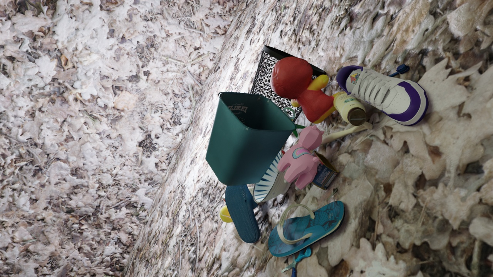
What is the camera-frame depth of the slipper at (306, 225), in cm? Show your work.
Edges: (267, 244), (344, 204)
True size across the line of sight ~ 21.6 cm
Size in the image = sqrt((344 - 267)**2 + (244 - 204)**2) = 87 px
Focal length ~ 350 px
Distance = focal length * true size / size in the image = 350 * 21.6 / 87 = 86.9 cm
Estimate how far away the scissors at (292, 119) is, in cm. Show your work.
Edges: (283, 107), (297, 138)
True size across the line of sight ~ 10.5 cm
Size in the image = sqrt((297 - 283)**2 + (138 - 107)**2) = 34 px
Distance = focal length * true size / size in the image = 350 * 10.5 / 34 = 108.1 cm
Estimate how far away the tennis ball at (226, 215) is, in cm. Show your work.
Edges: (223, 206), (230, 222)
True size across the line of sight ~ 6.7 cm
Size in the image = sqrt((230 - 223)**2 + (222 - 206)**2) = 17 px
Distance = focal length * true size / size in the image = 350 * 6.7 / 17 = 137.9 cm
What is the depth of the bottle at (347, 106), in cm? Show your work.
Edges: (338, 92), (362, 124)
True size across the line of sight ~ 9.8 cm
Size in the image = sqrt((362 - 338)**2 + (124 - 92)**2) = 40 px
Distance = focal length * true size / size in the image = 350 * 9.8 / 40 = 85.8 cm
